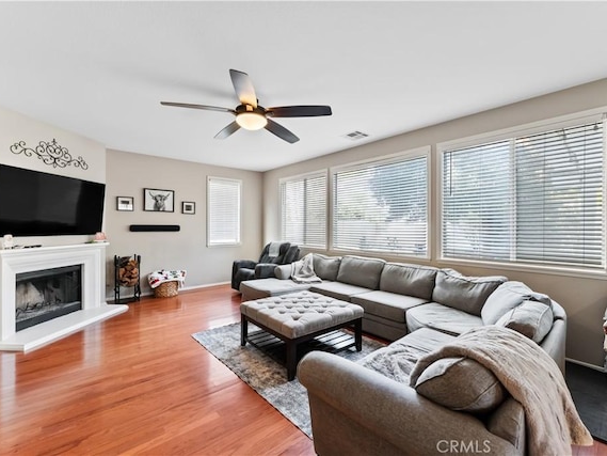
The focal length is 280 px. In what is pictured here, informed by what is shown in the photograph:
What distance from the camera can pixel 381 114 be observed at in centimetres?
328

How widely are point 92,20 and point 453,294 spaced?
374 centimetres

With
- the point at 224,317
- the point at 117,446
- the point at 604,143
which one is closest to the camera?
the point at 117,446

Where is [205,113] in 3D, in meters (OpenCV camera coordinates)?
(-1.12, -1.30, 3.19)

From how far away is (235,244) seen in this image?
20.7ft

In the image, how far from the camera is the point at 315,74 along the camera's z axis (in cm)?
239

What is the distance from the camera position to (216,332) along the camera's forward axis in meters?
3.37

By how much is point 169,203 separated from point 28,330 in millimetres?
2723

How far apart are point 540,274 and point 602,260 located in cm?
47

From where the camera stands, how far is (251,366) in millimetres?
2575

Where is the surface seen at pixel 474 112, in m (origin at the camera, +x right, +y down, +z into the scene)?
(1.97, -1.33, 3.19)

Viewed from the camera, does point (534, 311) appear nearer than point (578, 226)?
Yes

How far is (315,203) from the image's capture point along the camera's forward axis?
17.8ft

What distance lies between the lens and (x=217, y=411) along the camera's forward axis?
1.98 metres

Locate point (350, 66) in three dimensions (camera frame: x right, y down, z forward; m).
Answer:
(0.39, -1.32, 2.28)

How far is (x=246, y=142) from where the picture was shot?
4312 millimetres

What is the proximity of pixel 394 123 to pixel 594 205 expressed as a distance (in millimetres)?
2147

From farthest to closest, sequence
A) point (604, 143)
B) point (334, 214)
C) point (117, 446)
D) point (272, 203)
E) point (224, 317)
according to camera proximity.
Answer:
point (272, 203), point (334, 214), point (224, 317), point (604, 143), point (117, 446)

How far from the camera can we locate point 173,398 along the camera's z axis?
6.96 feet

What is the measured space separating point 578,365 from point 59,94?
5569 millimetres

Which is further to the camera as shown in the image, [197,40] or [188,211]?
[188,211]

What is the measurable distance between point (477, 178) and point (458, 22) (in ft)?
6.37
